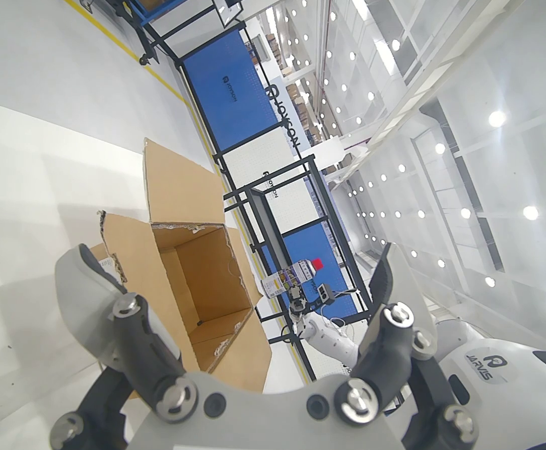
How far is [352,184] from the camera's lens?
638.5 cm

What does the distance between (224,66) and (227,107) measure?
0.584 m

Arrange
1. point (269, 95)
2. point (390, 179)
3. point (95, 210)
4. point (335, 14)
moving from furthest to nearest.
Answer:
point (390, 179)
point (335, 14)
point (269, 95)
point (95, 210)

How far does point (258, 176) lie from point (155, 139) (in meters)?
1.518

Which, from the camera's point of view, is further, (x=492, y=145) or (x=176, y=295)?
(x=492, y=145)

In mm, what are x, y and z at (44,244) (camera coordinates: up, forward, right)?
(-28, 329, -335)

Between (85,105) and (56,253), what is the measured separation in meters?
1.567

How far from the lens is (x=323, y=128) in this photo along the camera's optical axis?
594.3 centimetres

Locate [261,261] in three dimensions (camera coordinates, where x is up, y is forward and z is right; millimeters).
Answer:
(-549, 3557, -175)

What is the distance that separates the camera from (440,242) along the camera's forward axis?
527.9 centimetres

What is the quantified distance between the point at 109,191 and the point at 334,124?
6211 millimetres

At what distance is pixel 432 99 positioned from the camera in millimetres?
4603

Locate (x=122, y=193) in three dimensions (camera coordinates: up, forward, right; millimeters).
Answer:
(71, 532, -339)

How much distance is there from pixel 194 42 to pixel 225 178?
6.379 feet

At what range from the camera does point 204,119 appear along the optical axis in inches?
135.40

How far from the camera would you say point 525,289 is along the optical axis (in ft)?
13.030

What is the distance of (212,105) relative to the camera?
3.423m

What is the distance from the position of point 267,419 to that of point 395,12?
5.677 meters

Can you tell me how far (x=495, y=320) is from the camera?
4.379 metres

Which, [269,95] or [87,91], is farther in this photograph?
[269,95]

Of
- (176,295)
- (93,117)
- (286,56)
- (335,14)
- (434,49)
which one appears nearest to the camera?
(176,295)

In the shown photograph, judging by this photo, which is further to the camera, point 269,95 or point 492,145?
point 492,145

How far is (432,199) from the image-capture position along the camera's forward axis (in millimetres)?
5035
